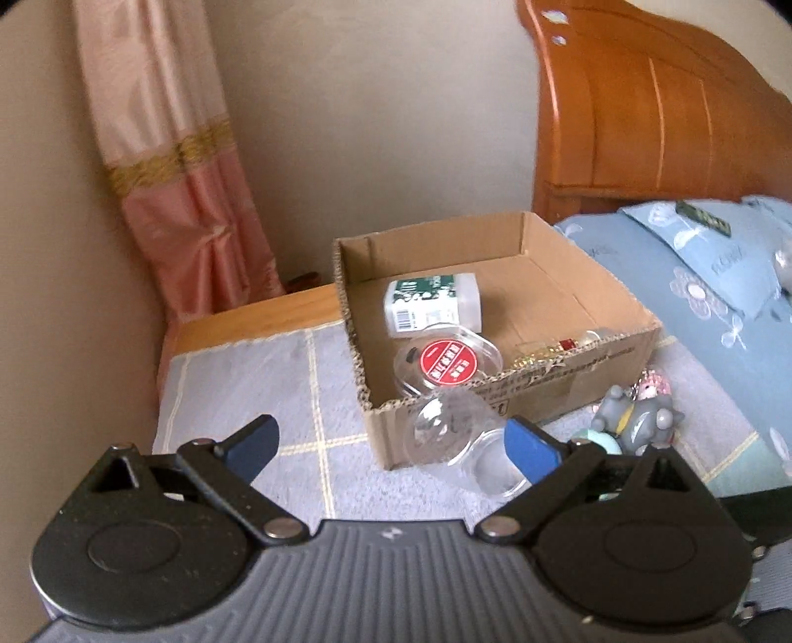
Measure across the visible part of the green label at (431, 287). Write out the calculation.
Physical span: about 5.4 cm
Edges: (394, 291), (454, 285)
Apparent span = sqrt((454 - 394)^2 + (291 - 285)^2) = 60 px
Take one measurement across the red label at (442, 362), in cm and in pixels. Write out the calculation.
Physical span: about 4.3 cm
Edges: (420, 362), (476, 362)
Apparent span = 476 - 420 = 56 px
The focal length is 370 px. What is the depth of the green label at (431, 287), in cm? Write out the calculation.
Depth = focal length * physical span / apparent span = 370 * 5.4 / 60 = 33.3 cm
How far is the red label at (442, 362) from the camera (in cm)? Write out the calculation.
Depth = focal length * physical span / apparent span = 370 * 4.3 / 56 = 28.4 cm
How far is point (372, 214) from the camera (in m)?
0.930
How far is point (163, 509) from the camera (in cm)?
5.7
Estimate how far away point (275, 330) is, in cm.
39.8
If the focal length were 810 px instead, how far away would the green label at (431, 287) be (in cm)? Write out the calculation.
Depth = focal length * physical span / apparent span = 810 * 5.4 / 60 = 72.9 cm
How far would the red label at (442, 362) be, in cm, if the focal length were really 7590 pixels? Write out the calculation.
Depth = focal length * physical span / apparent span = 7590 * 4.3 / 56 = 582.8 cm
